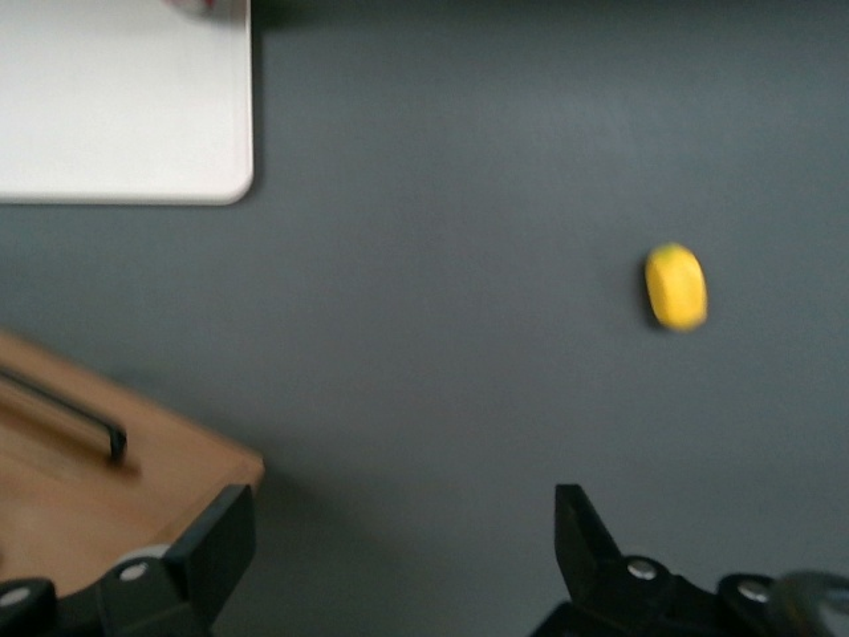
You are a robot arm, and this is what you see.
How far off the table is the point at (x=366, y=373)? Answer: 0 mm
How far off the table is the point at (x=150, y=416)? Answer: 28 mm
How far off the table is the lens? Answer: 547 mm
